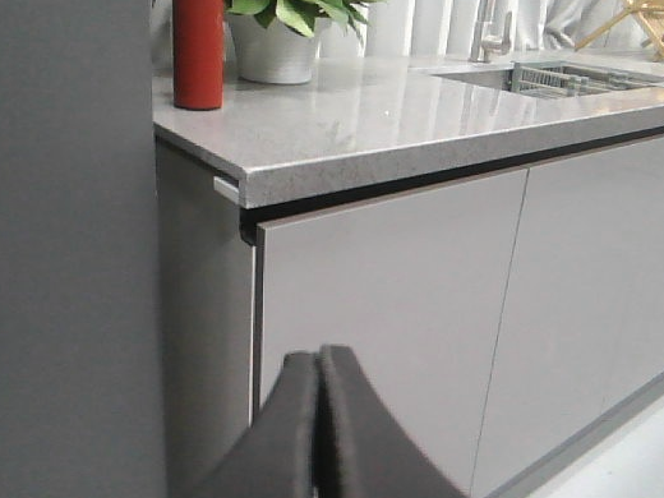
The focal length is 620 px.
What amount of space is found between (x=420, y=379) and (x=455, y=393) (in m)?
0.115

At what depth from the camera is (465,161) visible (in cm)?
83.1

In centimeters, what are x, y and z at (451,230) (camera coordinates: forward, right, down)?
(87.6, 16.7, -2.6)

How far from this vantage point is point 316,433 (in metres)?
0.090

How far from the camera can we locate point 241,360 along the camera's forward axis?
74.0cm

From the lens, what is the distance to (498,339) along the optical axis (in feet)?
3.533

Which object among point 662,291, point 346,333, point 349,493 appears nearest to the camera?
point 349,493

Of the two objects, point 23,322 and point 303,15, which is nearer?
point 23,322

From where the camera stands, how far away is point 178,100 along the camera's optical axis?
84.5 cm

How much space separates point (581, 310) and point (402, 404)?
19.67 inches

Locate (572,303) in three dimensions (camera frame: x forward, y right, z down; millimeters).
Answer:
(1217, 460, 103)

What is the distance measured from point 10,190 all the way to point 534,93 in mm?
1363

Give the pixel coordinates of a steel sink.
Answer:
(571, 77)

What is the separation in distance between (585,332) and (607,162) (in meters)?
0.388

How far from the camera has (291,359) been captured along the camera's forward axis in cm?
10.8

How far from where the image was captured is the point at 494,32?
1557 millimetres

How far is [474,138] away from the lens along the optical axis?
2.699ft

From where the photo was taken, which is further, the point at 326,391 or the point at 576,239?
the point at 576,239

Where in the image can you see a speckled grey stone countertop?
[418, 115]
